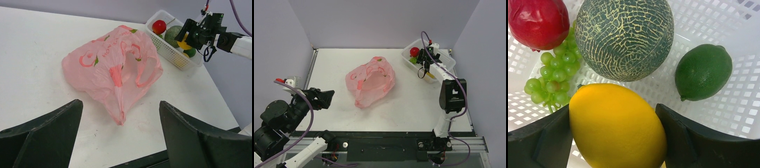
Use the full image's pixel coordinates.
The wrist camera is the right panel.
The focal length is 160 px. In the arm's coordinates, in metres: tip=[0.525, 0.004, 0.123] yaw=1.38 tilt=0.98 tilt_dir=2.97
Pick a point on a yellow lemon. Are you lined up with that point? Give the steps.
Yellow lemon: at (617, 130)
Where the gripper would land, going straight down: (616, 105)
Offset right in the image: about 0.003 m
Offset up in the image: about -0.015 m
Image right, in the arm's axes = (cos(yaw), sin(yaw)) = (cos(1.38), sin(1.38)) = (0.190, 0.982)
Image up, in the arm's axes = (-sin(yaw), cos(yaw)) = (-0.982, 0.190)
Move = offset right * image right + offset up * image up = 0.003 * (0.190, 0.982) + (-0.015) * (-0.982, 0.190) = (0.015, 0.000) m
Target = tip + move = (0.525, 0.004) + (0.015, 0.000) = (0.540, 0.004) m
Length of the move = sqrt(0.015^2 + 0.000^2) = 0.015 m
Lined up (within 0.02 m)? 0.015 < 0.02, so yes
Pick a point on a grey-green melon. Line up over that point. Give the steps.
Grey-green melon: at (624, 38)
Where the gripper would land, going straight down: (616, 105)
Offset right in the image: about 0.008 m
Offset up in the image: about 0.062 m
Image right, in the arm's axes = (cos(yaw), sin(yaw)) = (cos(1.38), sin(1.38)) = (0.190, 0.982)
Image up, in the arm's axes = (-sin(yaw), cos(yaw)) = (-0.982, 0.190)
Move = offset right * image right + offset up * image up = 0.008 * (0.190, 0.982) + 0.062 * (-0.982, 0.190) = (-0.059, 0.020) m
Target = tip + move = (0.525, 0.004) + (-0.059, 0.020) = (0.466, 0.024) m
Length of the move = sqrt((-0.059)^2 + 0.020^2) = 0.062 m
Lined up to begin with (within 0.02 m)? 0.062 >= 0.02, so no
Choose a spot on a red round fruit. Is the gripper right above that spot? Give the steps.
Red round fruit: at (537, 21)
Where the gripper would land, going straight down: (616, 105)
Offset right in the image: about -0.088 m
Offset up in the image: about 0.092 m
Image right, in the arm's axes = (cos(yaw), sin(yaw)) = (cos(1.38), sin(1.38)) = (0.190, 0.982)
Image up, in the arm's axes = (-sin(yaw), cos(yaw)) = (-0.982, 0.190)
Move = offset right * image right + offset up * image up = -0.088 * (0.190, 0.982) + 0.092 * (-0.982, 0.190) = (-0.107, -0.069) m
Target = tip + move = (0.525, 0.004) + (-0.107, -0.069) = (0.418, -0.065) m
Length of the move = sqrt((-0.107)^2 + (-0.069)^2) = 0.127 m
Lined up (within 0.02 m)? 0.127 >= 0.02, so no
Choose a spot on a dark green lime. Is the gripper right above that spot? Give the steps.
Dark green lime: at (703, 71)
Where the gripper would land, going straight down: (616, 105)
Offset right in the image: about 0.106 m
Offset up in the image: about 0.041 m
Image right, in the arm's axes = (cos(yaw), sin(yaw)) = (cos(1.38), sin(1.38)) = (0.190, 0.982)
Image up, in the arm's axes = (-sin(yaw), cos(yaw)) = (-0.982, 0.190)
Move = offset right * image right + offset up * image up = 0.106 * (0.190, 0.982) + 0.041 * (-0.982, 0.190) = (-0.020, 0.112) m
Target = tip + move = (0.525, 0.004) + (-0.020, 0.112) = (0.505, 0.116) m
Length of the move = sqrt((-0.020)^2 + 0.112^2) = 0.114 m
Lined up (within 0.02 m)? 0.114 >= 0.02, so no
